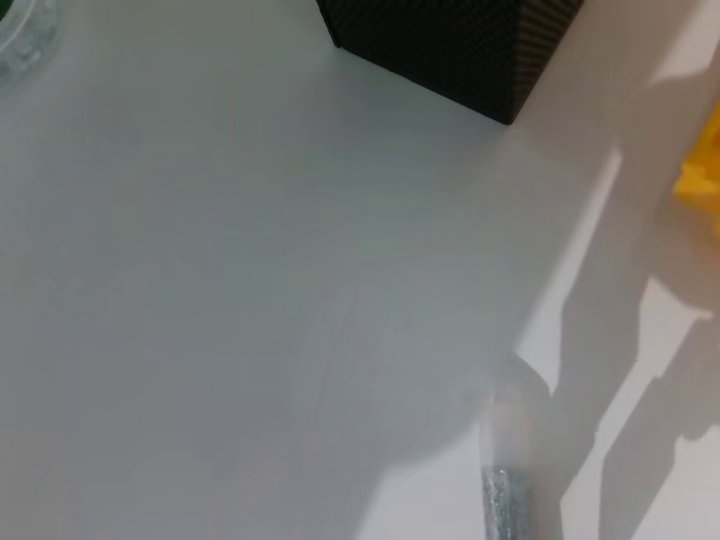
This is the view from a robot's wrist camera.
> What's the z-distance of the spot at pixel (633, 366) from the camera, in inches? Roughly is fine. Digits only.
8
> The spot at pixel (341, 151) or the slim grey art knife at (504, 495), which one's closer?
slim grey art knife at (504, 495)
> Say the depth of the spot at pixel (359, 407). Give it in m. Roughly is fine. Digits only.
0.21
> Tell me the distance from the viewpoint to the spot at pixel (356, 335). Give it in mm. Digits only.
219
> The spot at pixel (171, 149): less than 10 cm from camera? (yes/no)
No
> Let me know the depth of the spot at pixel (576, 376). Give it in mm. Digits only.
205
